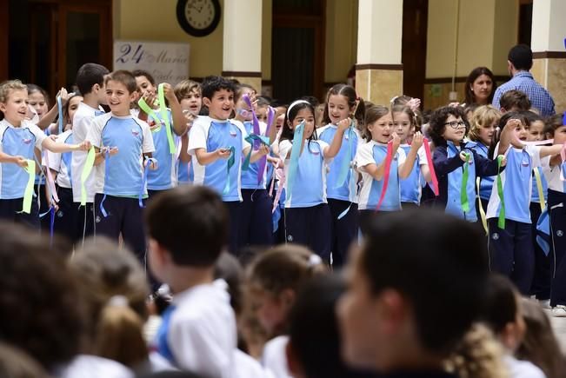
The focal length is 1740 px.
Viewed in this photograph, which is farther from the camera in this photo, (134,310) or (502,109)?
(502,109)

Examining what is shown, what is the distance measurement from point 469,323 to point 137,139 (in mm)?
10102

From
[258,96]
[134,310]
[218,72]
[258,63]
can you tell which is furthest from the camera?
[218,72]

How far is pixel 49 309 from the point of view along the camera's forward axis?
9.75 feet

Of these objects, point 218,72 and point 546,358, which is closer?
point 546,358

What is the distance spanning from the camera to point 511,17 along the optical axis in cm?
2513

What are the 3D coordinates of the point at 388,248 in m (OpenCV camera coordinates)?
(0.18, 0.10, 2.93)

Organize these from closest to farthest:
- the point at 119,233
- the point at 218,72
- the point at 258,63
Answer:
the point at 119,233 < the point at 258,63 < the point at 218,72

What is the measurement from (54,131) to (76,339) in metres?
12.7

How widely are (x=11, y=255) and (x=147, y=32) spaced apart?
2468 cm

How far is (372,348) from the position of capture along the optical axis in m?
2.97

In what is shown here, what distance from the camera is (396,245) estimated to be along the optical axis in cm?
292

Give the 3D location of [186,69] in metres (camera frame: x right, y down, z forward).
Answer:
(-1.52, -1.89, 27.42)

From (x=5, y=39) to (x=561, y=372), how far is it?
23.6m

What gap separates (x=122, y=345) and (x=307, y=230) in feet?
30.4

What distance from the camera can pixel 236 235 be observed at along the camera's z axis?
44.1 feet

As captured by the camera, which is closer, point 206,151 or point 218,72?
point 206,151

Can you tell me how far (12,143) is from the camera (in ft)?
43.8

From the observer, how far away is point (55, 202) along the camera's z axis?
13.7 metres

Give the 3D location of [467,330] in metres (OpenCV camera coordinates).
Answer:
(0.32, 0.25, 3.05)

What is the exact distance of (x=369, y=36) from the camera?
1976 centimetres

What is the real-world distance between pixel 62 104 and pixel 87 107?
0.74 metres

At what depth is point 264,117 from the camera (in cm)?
1637
